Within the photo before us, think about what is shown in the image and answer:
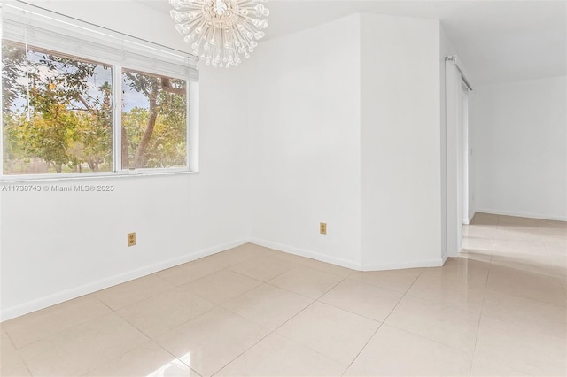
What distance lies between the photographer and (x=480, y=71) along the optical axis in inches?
173

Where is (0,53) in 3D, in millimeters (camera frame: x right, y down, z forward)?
(-1763, -841, 1887)

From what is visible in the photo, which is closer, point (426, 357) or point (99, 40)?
point (426, 357)

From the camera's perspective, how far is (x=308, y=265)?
292 cm

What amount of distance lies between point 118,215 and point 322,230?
182 cm

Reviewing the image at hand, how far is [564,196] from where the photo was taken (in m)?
4.81

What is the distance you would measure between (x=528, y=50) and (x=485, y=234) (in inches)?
91.3

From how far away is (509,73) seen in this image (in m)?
4.57

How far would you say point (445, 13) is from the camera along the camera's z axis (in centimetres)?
262

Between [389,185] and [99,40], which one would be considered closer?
[99,40]

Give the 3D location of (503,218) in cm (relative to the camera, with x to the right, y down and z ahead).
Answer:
(368, 50, 507)

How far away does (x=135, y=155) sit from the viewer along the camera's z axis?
2625 millimetres

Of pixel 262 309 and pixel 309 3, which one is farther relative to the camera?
pixel 309 3

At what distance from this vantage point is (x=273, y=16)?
2.72m

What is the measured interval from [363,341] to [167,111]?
2494 millimetres

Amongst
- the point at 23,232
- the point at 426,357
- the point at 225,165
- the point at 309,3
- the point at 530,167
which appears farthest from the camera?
the point at 530,167

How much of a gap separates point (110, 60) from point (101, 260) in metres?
1.55

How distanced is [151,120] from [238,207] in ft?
4.31

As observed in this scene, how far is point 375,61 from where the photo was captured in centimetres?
268

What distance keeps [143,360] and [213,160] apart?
2018 millimetres

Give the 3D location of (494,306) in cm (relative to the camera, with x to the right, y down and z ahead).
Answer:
(145, 81, 209)

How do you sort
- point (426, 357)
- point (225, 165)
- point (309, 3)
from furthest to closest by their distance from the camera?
point (225, 165), point (309, 3), point (426, 357)

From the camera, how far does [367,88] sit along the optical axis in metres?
2.68
